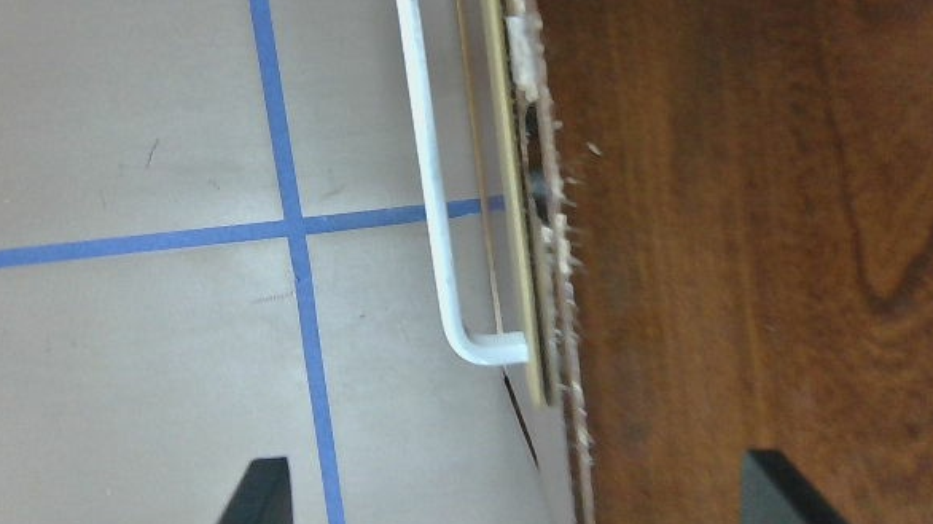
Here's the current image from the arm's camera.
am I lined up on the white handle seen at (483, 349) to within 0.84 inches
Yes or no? Yes.
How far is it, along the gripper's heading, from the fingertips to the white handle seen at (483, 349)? 0.115 meters.
